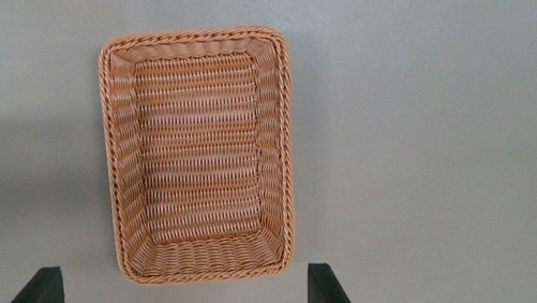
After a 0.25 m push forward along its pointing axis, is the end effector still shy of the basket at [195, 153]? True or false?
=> true
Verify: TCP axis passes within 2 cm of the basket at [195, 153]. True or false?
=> false
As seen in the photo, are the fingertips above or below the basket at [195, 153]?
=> below
